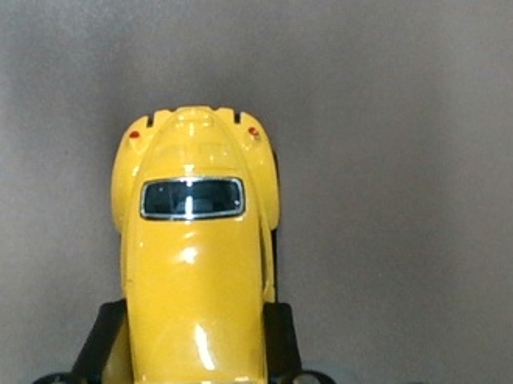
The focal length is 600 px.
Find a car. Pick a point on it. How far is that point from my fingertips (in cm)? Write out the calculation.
Where the fingertips would meet: pixel (197, 331), depth ≈ 16.4 cm
Car: pixel (196, 274), depth ≈ 15.4 cm
Ahead = object depth - fingertip depth = 15.4 - 16.4 = -1.0 cm
Right of the fingertips ≈ 0.0 cm
Down from the fingertips ≈ -1.8 cm
Total distance = √(ahead² + right² + down²) = √((-1.0)² + 0.0² + (-1.8)²) = 2.1 cm
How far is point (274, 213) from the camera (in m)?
0.170
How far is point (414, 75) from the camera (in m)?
0.186
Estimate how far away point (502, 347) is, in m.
0.202
